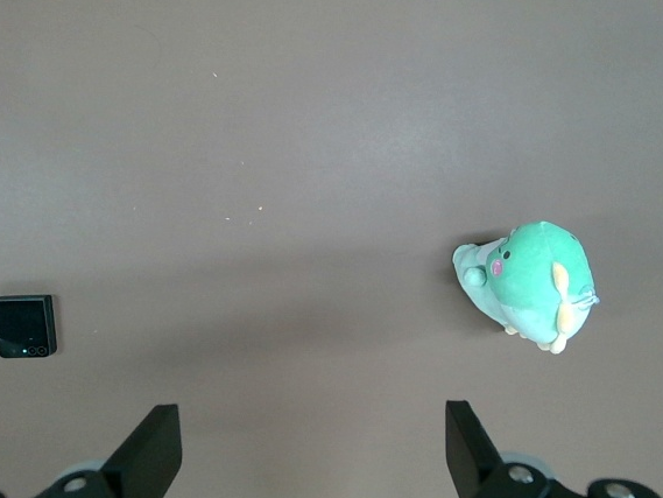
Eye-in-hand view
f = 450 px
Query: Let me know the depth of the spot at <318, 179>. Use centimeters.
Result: About 58.4 centimeters from the camera.
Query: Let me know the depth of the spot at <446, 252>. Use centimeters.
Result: About 58.8 centimeters from the camera.
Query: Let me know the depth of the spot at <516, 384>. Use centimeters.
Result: About 60.7 centimeters from the camera.
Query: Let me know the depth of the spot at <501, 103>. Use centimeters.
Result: About 56.2 centimeters from the camera.
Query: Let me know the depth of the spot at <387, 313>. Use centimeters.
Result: About 60.2 centimeters from the camera.
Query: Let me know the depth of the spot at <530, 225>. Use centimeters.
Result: About 43.4 centimeters from the camera.
